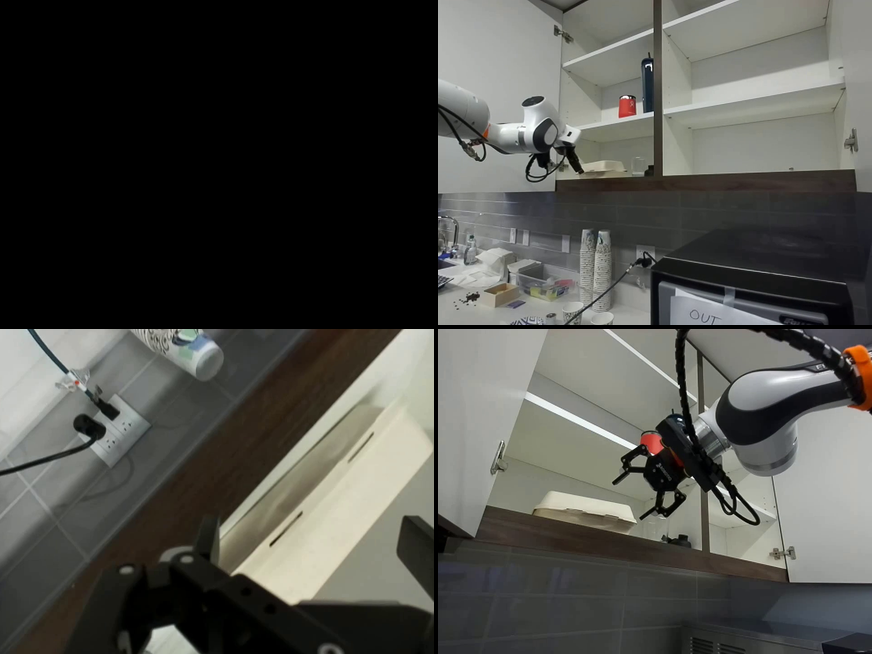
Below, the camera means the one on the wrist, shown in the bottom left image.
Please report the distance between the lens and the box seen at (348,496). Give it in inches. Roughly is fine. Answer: 9 inches.
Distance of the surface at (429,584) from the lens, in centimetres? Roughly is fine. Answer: 13 centimetres.
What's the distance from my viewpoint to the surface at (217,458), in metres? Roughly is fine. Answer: 0.25 metres.
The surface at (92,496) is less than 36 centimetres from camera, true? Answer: No.
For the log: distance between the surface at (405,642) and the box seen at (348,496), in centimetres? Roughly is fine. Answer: 17 centimetres.
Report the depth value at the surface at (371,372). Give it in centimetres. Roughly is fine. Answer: 25 centimetres.
